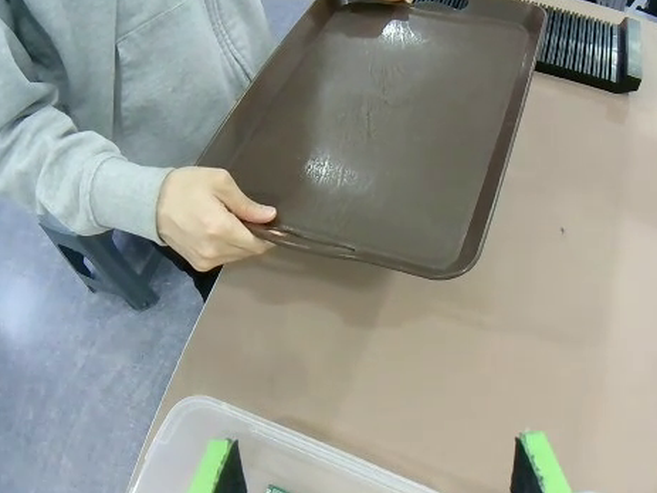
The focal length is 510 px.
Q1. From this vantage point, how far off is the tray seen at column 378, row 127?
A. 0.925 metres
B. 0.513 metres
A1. B. 0.513 metres

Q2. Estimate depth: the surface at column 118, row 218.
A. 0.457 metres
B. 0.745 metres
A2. A. 0.457 metres

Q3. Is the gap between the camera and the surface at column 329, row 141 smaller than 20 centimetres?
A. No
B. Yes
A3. A. No

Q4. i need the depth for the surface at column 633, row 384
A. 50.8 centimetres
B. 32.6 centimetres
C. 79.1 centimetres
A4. A. 50.8 centimetres

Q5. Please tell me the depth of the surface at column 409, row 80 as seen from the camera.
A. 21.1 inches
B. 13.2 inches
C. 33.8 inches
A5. A. 21.1 inches

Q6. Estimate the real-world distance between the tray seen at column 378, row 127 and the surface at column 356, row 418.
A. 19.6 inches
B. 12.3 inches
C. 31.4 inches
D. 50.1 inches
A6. B. 12.3 inches

